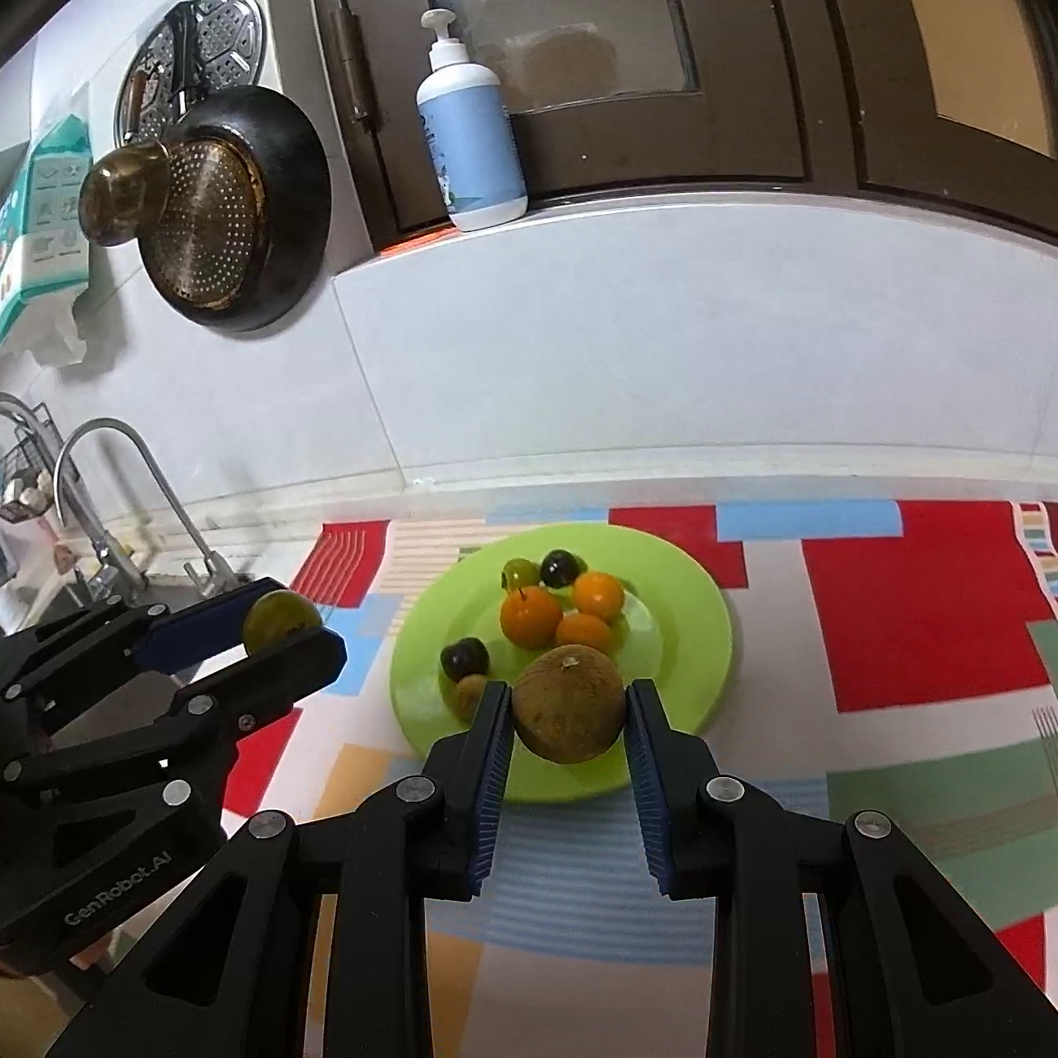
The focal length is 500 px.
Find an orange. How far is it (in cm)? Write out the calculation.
Pixel: (531, 615)
Opposite edges: (518, 645), (540, 587)
Apparent span = sqrt((540 - 518)^2 + (645 - 587)^2) = 62 px
Real span ≈ 3.9 cm
Depth = focal length * real span / apparent span = 500 * 3.9 / 62 = 31.5 cm
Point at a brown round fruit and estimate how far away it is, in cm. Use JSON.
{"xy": [567, 703], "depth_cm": 10.7}
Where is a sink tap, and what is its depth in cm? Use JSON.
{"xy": [219, 578], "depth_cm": 43.7}
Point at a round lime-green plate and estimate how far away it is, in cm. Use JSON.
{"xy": [675, 626], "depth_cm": 30.9}
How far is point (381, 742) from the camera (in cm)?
29.1
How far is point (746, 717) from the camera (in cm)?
26.3
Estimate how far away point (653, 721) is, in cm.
9.8
